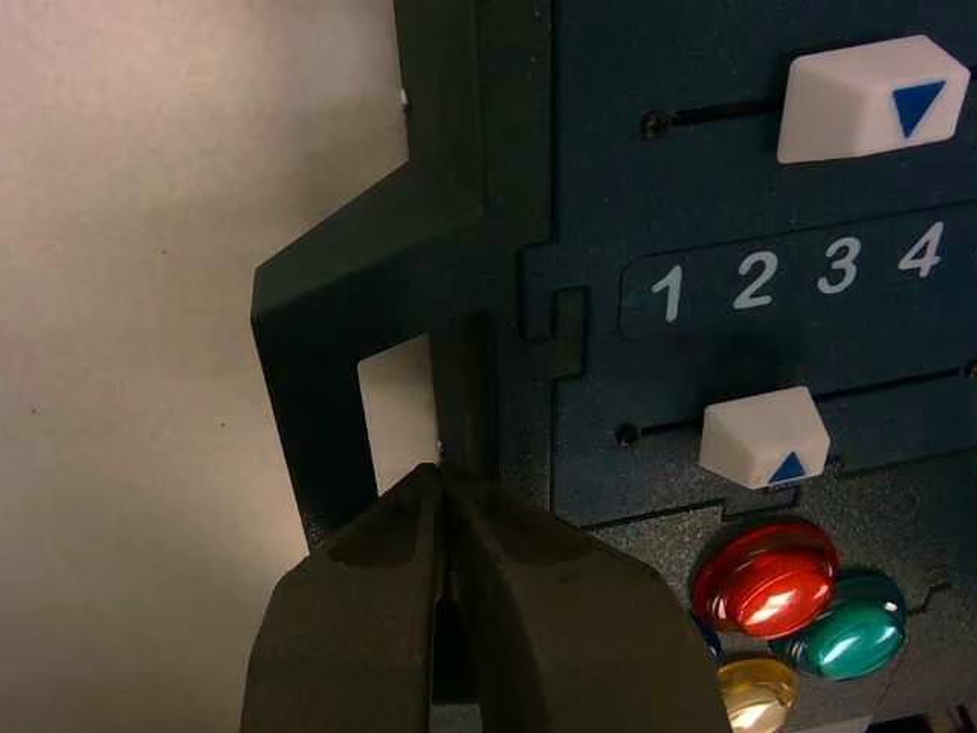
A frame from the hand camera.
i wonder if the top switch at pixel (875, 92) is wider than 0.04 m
nope
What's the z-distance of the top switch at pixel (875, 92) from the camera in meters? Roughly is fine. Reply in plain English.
Its depth is about 0.09 m.
